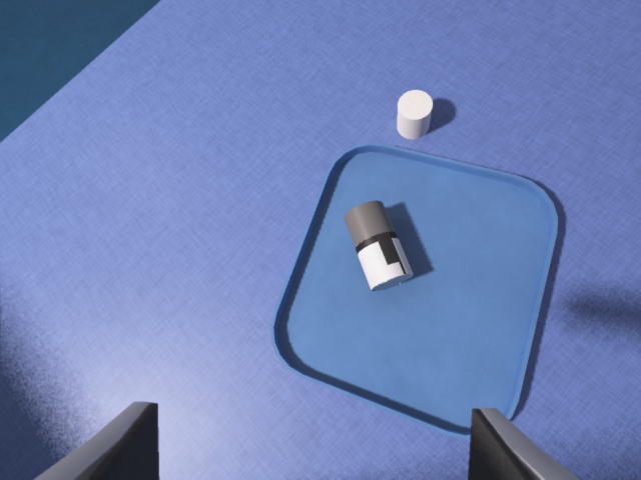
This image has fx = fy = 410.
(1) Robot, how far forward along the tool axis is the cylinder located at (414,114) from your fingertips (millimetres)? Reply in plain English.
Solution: The approach depth from the fingertips to the cylinder located at (414,114) is about 245 millimetres.
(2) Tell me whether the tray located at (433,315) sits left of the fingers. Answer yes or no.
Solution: no
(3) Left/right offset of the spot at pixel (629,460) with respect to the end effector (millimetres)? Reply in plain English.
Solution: Laterally, the spot at pixel (629,460) lies away from the gripper tips by 202 millimetres right.
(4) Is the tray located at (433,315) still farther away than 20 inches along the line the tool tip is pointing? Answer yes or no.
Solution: no
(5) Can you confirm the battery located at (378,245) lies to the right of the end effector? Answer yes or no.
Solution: yes
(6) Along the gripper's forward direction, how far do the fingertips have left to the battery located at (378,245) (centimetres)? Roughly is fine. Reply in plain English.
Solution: Along where the gripper points, the separation between its tips and the battery located at (378,245) is 20 centimetres.
